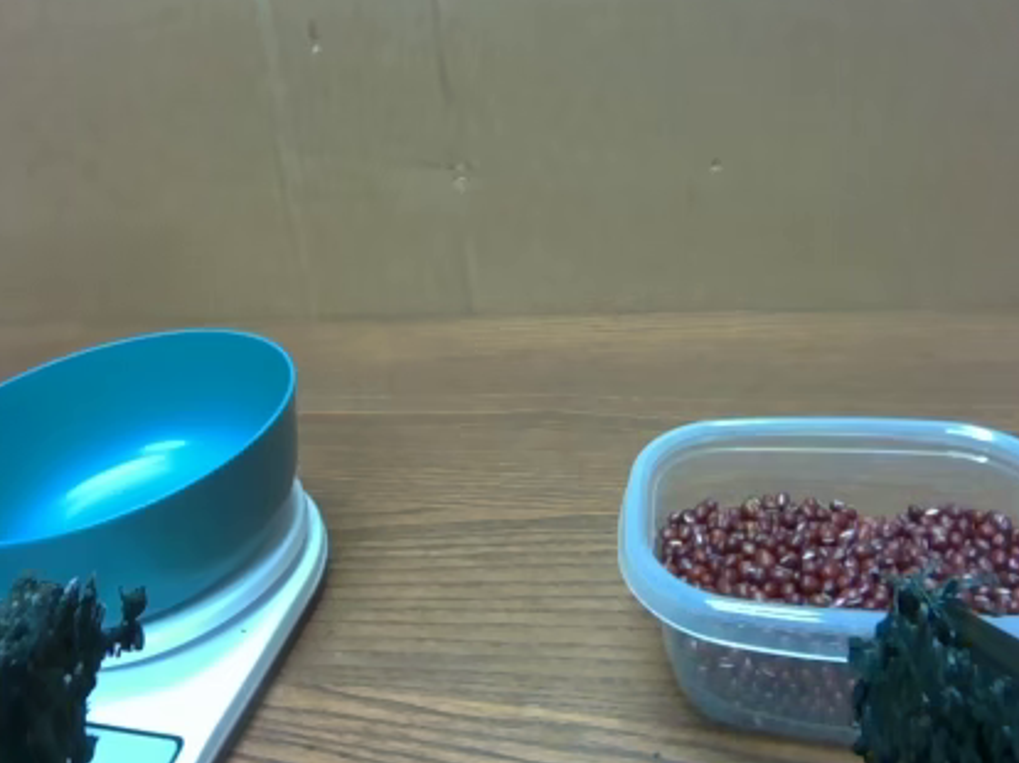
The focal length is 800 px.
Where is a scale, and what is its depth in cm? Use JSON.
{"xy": [173, 697], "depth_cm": 30.2}
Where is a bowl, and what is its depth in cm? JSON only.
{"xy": [102, 476], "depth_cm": 40.6}
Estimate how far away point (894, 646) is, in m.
0.093
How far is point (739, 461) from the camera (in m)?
0.334
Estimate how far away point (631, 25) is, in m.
0.543
